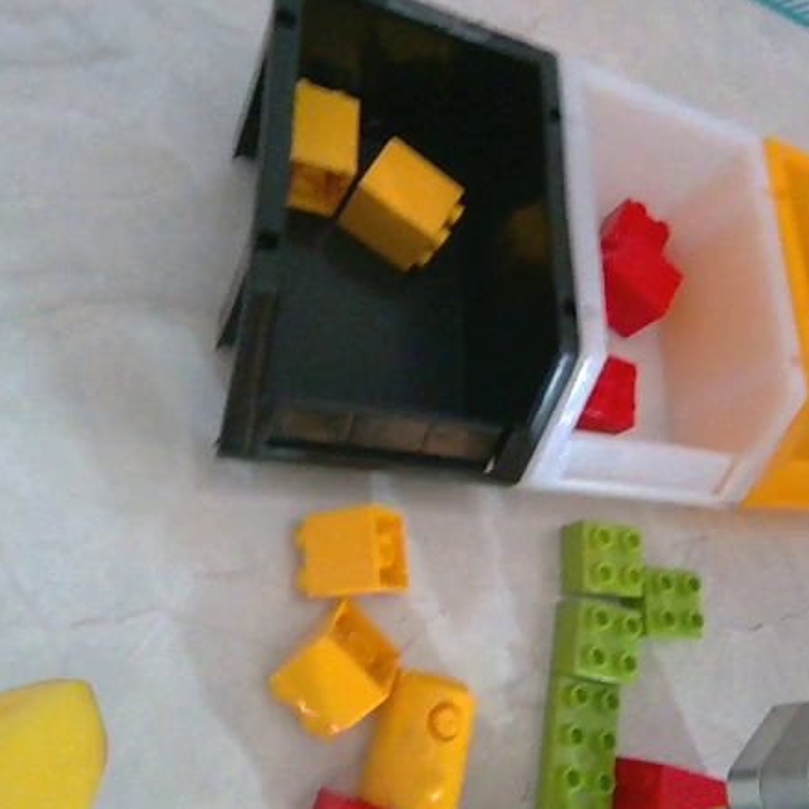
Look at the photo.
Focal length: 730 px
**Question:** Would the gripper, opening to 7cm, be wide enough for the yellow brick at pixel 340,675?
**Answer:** Yep

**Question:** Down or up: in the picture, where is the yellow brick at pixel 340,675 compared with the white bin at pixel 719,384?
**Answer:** Down

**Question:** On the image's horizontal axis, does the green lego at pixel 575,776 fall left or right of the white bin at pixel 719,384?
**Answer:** Left

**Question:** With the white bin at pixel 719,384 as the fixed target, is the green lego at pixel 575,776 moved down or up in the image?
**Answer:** Up

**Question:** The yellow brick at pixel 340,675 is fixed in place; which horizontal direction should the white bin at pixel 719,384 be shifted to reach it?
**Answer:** Left

